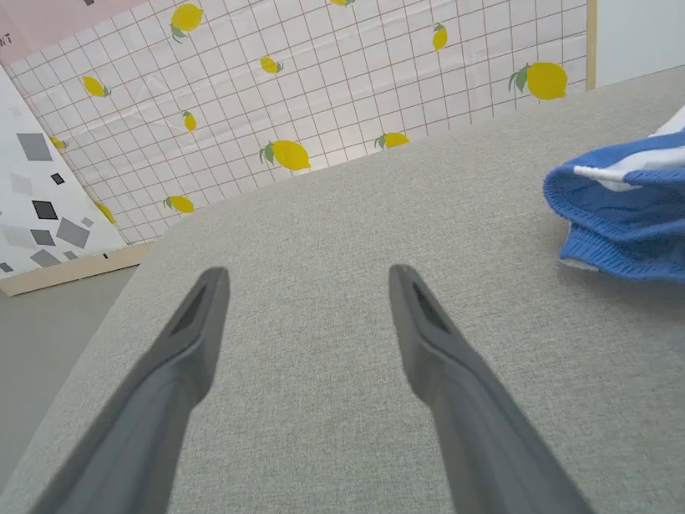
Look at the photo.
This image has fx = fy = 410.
The spot at (114, 142) appears at a camera distance of 95.8 centimeters.
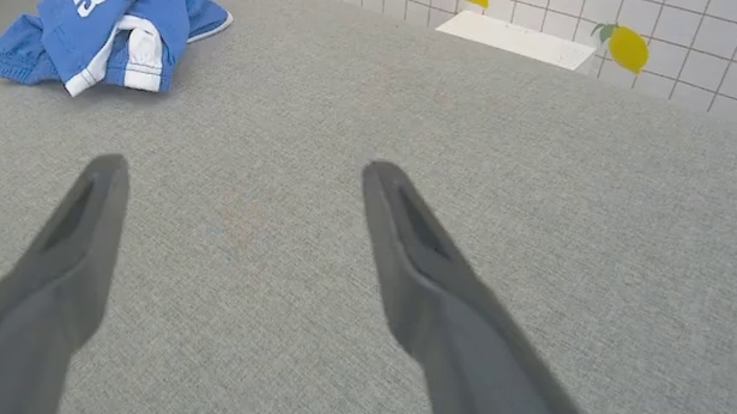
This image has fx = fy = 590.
The spot at (400, 125) appears at a camera distance of 39.9 centimeters.
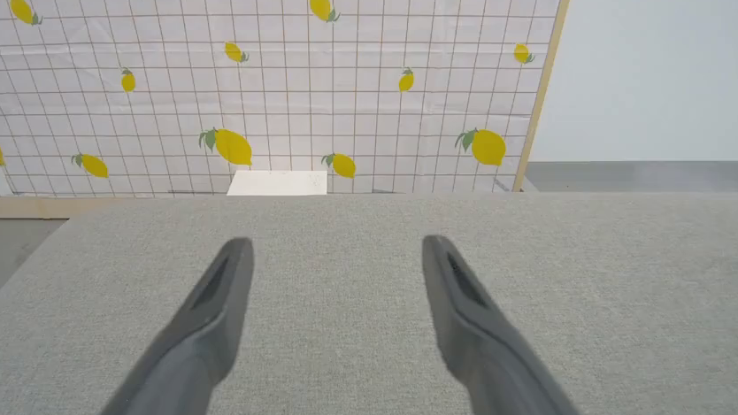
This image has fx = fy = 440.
The plain white wall at (711, 42) appears at a camera distance of 115.1 centimeters.
